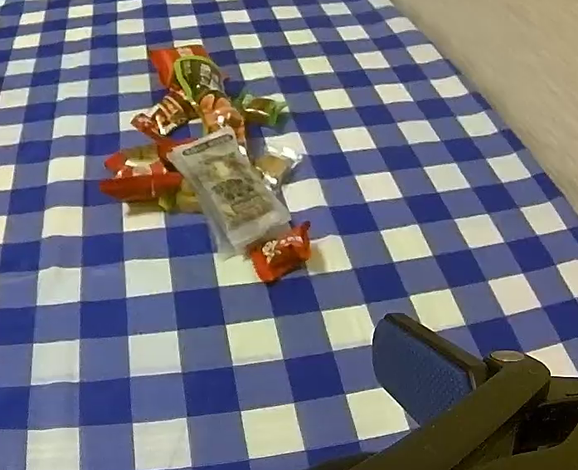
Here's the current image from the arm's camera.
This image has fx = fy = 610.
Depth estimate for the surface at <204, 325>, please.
Approximately 34.5 cm.
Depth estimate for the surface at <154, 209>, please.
Approximately 40.4 cm.
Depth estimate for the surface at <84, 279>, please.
Approximately 36.0 cm.
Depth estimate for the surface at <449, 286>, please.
Approximately 37.3 cm.
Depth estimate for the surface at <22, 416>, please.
Approximately 29.2 cm.
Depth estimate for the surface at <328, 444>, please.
Approximately 29.9 cm.
